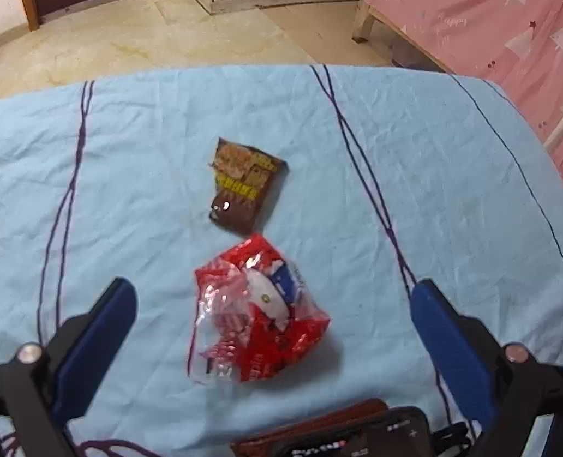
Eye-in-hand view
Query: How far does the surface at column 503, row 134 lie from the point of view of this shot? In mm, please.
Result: 275 millimetres.
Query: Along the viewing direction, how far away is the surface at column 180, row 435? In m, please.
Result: 0.133 metres.
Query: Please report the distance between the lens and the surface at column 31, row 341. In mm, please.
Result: 139 millimetres.
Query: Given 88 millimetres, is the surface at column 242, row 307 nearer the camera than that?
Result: No.
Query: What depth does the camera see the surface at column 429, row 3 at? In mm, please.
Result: 1171 millimetres.
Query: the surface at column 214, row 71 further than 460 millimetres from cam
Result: No.
